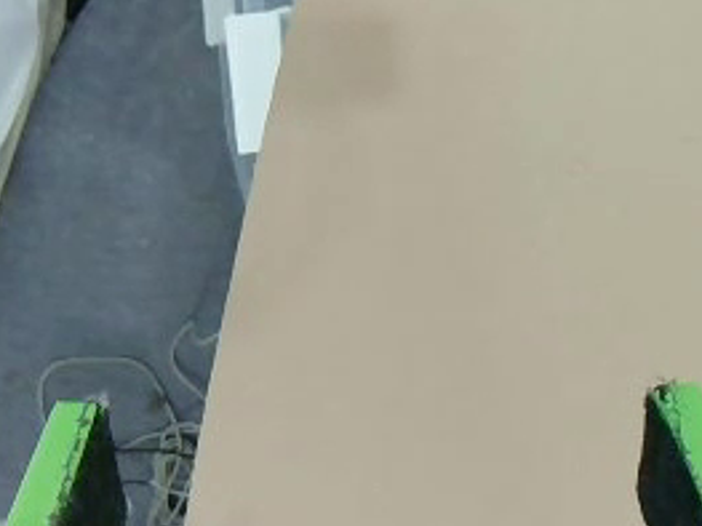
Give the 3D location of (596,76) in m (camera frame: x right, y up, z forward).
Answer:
(0.085, 0.064, 0.323)

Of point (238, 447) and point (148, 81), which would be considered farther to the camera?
point (148, 81)

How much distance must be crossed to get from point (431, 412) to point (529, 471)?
5.0 cm

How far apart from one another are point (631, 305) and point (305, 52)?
0.154 m

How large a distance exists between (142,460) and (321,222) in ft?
3.535

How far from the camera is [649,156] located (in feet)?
1.094

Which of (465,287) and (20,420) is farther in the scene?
(20,420)

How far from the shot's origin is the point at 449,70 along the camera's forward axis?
32.4 centimetres

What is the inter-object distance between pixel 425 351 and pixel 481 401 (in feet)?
0.104

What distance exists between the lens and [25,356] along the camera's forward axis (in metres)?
1.280

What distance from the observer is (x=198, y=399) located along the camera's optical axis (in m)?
1.300

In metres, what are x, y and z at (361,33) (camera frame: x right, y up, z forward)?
(0.003, 0.077, 0.320)

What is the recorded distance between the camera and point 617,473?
0.385 meters

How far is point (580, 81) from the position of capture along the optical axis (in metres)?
0.324

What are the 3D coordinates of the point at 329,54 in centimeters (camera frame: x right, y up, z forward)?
(-0.8, 7.0, 32.3)

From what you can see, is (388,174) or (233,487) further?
(233,487)

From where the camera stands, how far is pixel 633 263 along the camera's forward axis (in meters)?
0.349

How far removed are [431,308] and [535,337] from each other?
0.137ft

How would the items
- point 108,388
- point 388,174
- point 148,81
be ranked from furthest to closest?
point 108,388 → point 148,81 → point 388,174

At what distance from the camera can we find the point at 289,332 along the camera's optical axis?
0.363 meters

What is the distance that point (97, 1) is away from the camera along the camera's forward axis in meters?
1.104

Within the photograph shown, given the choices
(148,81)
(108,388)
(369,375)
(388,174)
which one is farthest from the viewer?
(108,388)

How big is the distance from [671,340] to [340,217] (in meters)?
0.137
